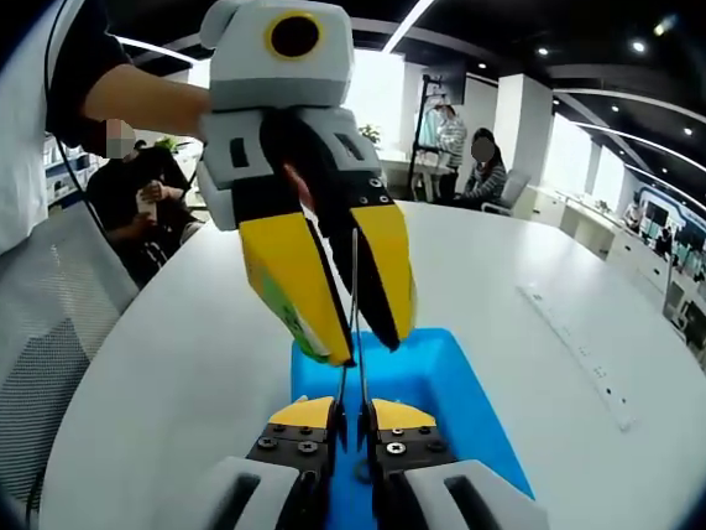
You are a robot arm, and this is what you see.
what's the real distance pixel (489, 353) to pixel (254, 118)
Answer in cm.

About 28.8 centimetres, straight-line.

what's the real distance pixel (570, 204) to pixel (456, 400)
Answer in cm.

About 305.1 centimetres, straight-line.

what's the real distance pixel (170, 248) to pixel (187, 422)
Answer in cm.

About 88.3 centimetres, straight-line.

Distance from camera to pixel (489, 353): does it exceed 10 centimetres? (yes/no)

yes

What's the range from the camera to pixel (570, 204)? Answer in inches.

Approximately 80.5 inches.

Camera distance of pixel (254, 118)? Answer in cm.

11.0 centimetres.

